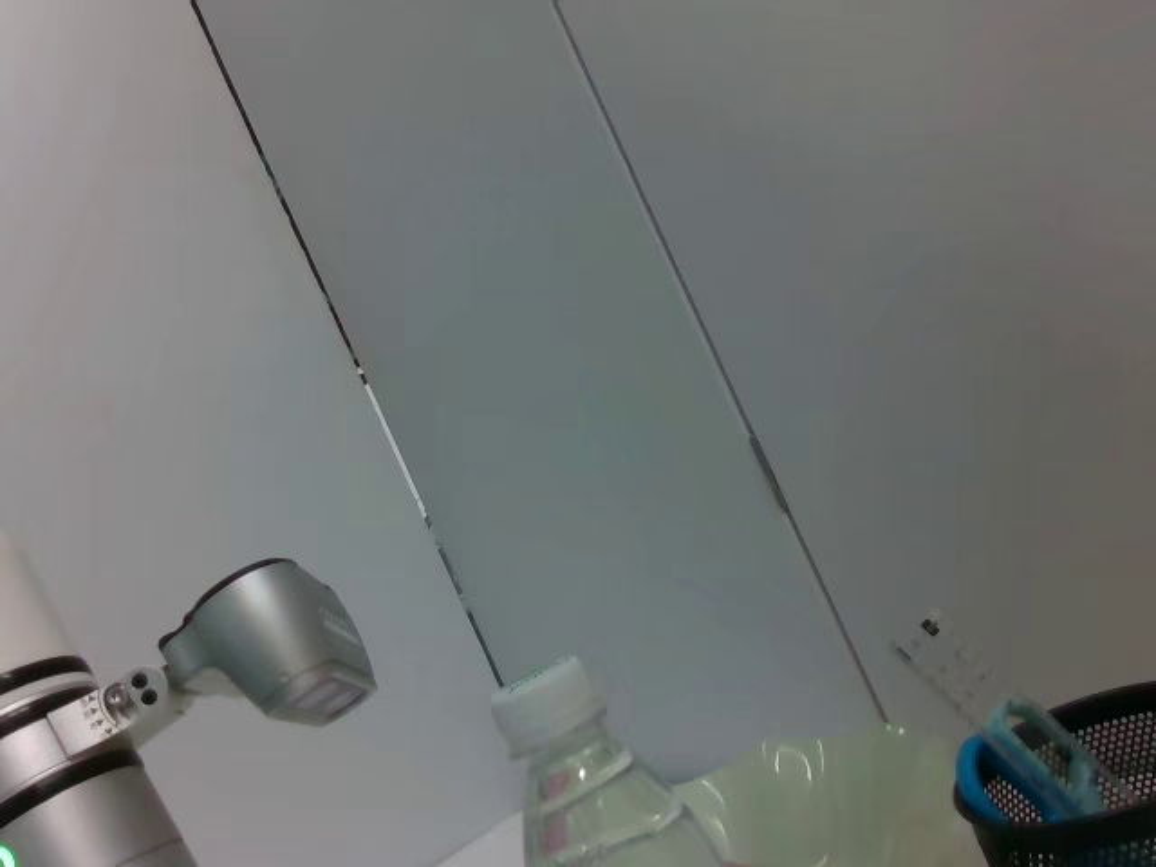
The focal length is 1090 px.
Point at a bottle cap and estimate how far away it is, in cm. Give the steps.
Position in the image: (551, 699)
Opposite edges: (501, 728), (589, 681)
Size in pixels = √((589 - 501)² + (728 - 681)²) = 100 px
Physical size ≈ 3.0 cm
Depth = focal length × physical size / size in pixels = 1090 × 3.0 / 100 = 32.7 cm
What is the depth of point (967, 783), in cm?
29.7
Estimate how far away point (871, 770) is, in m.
0.54
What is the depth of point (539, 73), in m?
0.65
